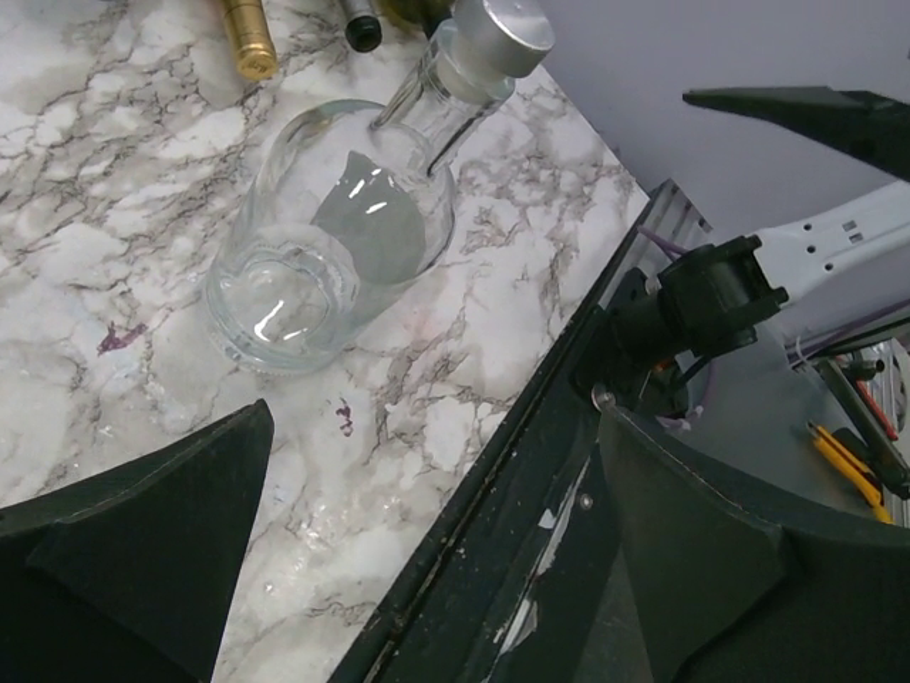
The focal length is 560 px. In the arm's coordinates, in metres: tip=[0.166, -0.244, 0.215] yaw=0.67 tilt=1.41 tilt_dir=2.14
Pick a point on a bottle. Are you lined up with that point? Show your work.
Bottle: at (346, 216)
Going straight down, the gripper lands at: (240, 535)
Error right in the picture ≈ -0.013 m (as if seen from straight overhead; perspective puts the point's pixel right of the landing spot)
Error up in the picture ≈ 0.108 m
Picture right, in the arm's axes = (cos(yaw), sin(yaw)) = (cos(0.67), sin(0.67)) = (0.784, 0.621)
Picture up, in the arm's axes = (-sin(yaw), cos(yaw)) = (-0.621, 0.784)
Move = error right * picture right + error up * picture up = -0.013 * (0.784, 0.621) + 0.108 * (-0.621, 0.784) = (-0.077, 0.077) m
Goal = tip + move = (0.166, -0.244) + (-0.077, 0.077) = (0.089, -0.167) m
Length of the move = sqrt((-0.077)^2 + 0.077^2) = 0.109 m
Lined up (within 0.02 m)? 0.109 >= 0.02, so no
